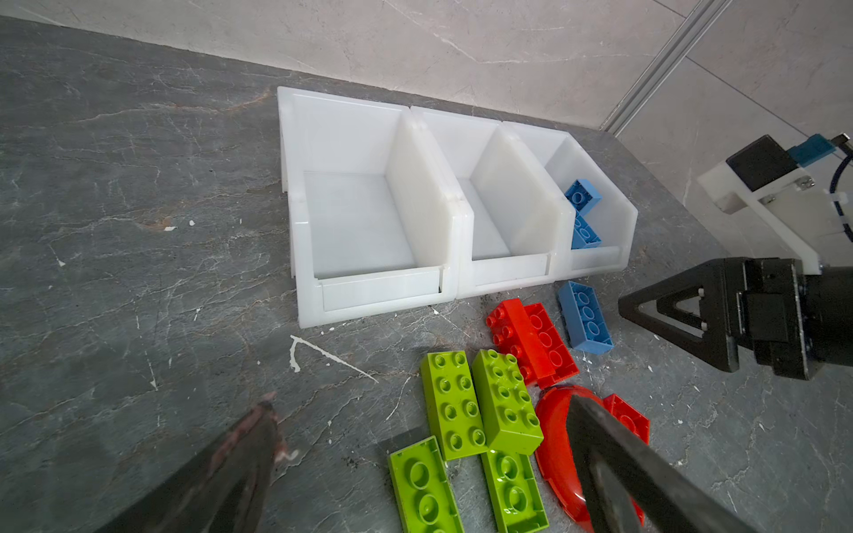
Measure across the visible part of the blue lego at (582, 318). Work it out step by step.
Physical size ≈ 4.0 cm
Edges: (565, 324), (601, 312)
Size in the image = sqrt((601 - 565)^2 + (324 - 312)^2) = 38 px
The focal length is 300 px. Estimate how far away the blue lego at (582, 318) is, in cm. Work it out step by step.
Distance from the camera = focal length * physical size / size in the image = 300 * 4.0 / 38 = 31.6 cm
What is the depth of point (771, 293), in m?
0.179
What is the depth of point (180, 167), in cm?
26.5
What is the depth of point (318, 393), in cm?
19.9
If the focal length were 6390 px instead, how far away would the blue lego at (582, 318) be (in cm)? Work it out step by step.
Distance from the camera = focal length * physical size / size in the image = 6390 * 4.0 / 38 = 672.6 cm
